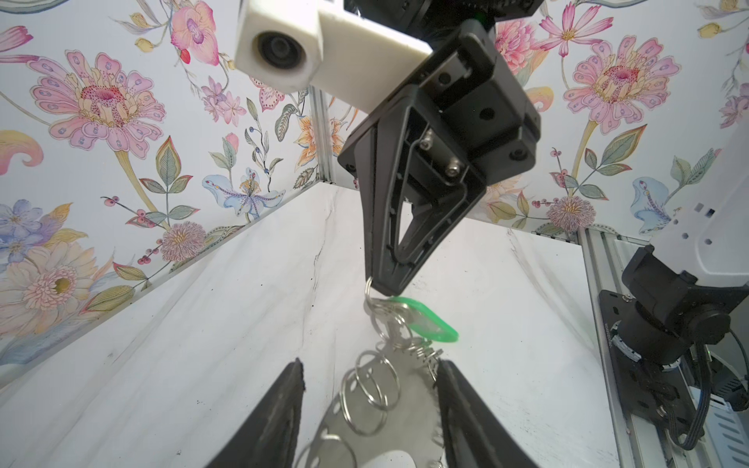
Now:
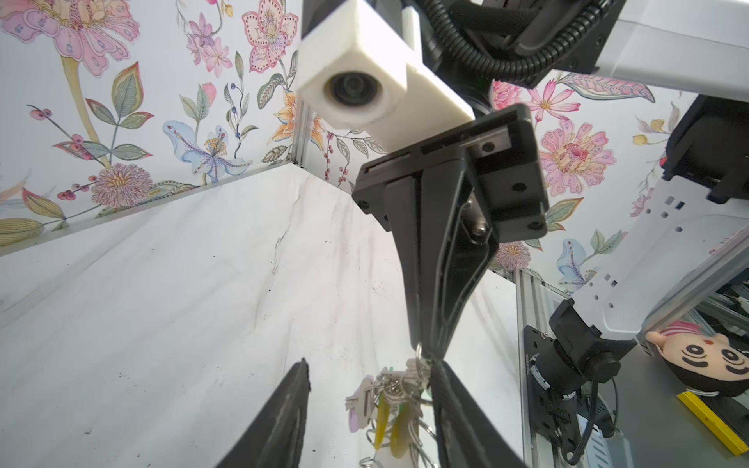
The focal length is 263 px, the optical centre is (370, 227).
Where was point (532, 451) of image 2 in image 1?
[629, 436]
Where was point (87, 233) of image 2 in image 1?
[163, 287]
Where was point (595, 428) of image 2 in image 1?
[717, 401]
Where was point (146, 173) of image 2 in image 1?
[199, 226]
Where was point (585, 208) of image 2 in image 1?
[653, 136]
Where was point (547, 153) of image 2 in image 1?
[584, 87]
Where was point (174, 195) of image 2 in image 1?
[226, 238]
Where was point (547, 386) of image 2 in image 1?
[637, 358]
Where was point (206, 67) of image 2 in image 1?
[224, 120]
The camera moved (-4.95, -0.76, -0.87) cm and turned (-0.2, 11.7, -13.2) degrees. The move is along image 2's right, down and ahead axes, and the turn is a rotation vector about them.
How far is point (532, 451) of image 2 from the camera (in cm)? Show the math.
Same point in image 1: (629, 436)
Lens distortion: small, but non-square pixels can throw off triangulation
Depth by eye: about 35.1 cm
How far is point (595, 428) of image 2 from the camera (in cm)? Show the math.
Same point in image 1: (717, 401)
Lens distortion: small, but non-square pixels can throw off triangulation
Depth by eye: about 40.1 cm
